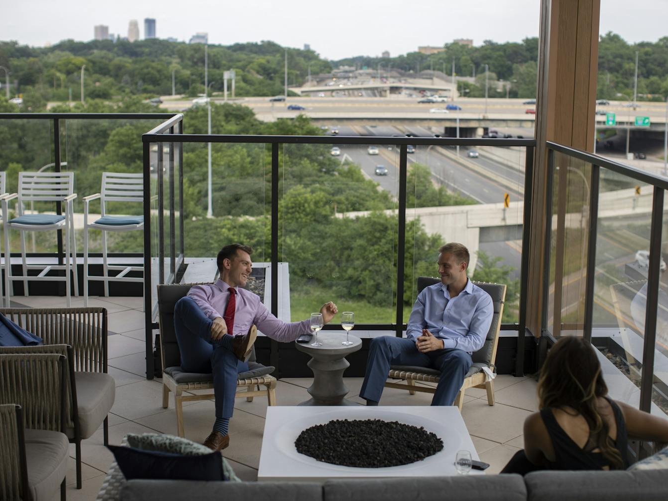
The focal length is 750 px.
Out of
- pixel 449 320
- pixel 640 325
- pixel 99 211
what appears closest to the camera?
pixel 640 325

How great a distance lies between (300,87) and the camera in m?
46.5

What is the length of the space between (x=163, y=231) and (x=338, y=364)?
5.67 feet

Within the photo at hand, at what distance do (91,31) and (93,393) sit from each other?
41.8m

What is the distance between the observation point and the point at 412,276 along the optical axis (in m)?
5.57

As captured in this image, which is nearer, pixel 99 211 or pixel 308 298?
pixel 308 298

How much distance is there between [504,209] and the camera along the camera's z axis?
5535 mm

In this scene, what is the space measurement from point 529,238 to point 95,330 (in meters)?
3.16

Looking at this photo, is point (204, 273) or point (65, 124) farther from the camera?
point (65, 124)

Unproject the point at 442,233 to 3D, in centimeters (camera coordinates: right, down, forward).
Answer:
(80, -12, 555)

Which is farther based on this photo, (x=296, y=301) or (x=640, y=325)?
(x=296, y=301)

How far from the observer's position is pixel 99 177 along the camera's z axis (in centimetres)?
792

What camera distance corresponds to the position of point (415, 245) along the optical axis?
554 cm

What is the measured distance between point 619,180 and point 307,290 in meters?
2.41

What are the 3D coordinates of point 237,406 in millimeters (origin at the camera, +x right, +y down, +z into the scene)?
(-629, 1022, 4906)

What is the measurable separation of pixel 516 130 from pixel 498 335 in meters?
53.4

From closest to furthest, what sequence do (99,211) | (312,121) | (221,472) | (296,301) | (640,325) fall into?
(221,472), (640,325), (296,301), (99,211), (312,121)

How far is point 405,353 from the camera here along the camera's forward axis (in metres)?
4.62

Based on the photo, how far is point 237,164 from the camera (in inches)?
215

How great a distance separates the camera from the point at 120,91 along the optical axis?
129 ft

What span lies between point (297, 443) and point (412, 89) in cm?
5037

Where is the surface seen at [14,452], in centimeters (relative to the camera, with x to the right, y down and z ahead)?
(-121, 77, 285)

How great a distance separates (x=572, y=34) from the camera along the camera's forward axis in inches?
210
